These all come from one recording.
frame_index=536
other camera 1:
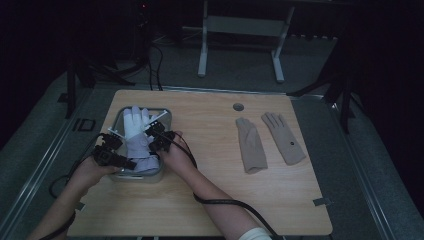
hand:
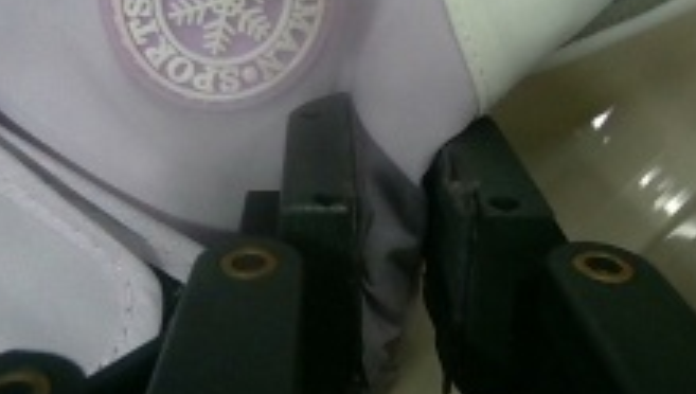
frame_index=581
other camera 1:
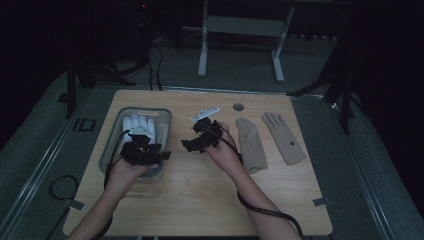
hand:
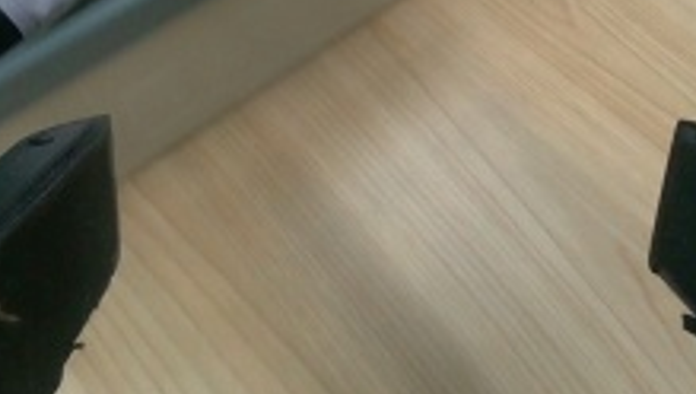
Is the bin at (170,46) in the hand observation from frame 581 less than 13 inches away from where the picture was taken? Yes
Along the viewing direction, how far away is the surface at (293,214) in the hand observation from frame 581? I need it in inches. ~9 inches
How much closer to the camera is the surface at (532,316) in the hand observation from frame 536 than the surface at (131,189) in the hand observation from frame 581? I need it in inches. 6 inches
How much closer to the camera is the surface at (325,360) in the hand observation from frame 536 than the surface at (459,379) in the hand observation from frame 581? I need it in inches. 5 inches
